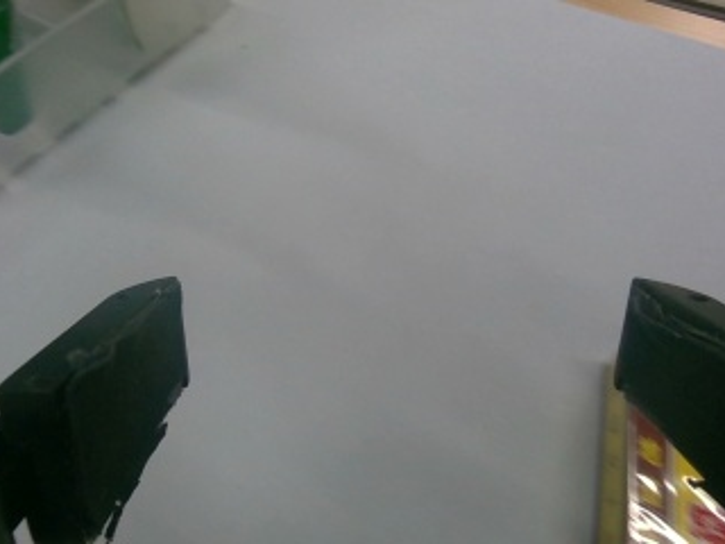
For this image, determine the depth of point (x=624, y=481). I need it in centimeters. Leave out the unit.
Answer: 15.3
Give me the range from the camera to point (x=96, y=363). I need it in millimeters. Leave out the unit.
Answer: 64
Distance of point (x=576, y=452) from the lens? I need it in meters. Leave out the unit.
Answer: 0.168
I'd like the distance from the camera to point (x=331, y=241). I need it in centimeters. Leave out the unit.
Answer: 21.6
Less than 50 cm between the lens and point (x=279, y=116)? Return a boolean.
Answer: true
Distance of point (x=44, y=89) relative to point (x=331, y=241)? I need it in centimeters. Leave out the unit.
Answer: 15.7
